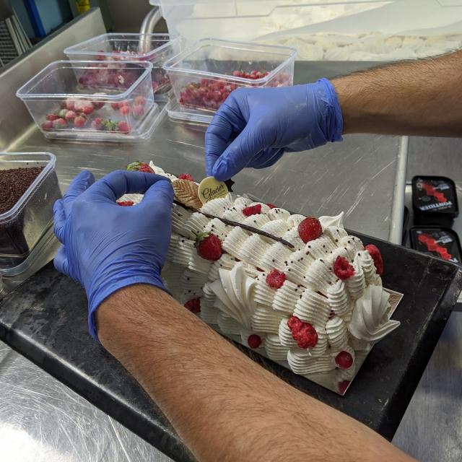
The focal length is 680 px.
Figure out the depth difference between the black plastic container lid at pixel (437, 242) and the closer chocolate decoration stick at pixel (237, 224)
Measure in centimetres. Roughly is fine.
Approx. 28cm.

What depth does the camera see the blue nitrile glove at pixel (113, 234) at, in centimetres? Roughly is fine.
Approx. 60cm.

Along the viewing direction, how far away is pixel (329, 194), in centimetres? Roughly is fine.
Approx. 85cm.

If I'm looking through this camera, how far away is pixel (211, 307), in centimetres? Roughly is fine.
Approx. 68cm.

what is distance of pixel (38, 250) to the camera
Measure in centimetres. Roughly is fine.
Approx. 80cm.

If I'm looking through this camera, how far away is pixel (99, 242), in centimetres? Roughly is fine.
Approx. 60cm.

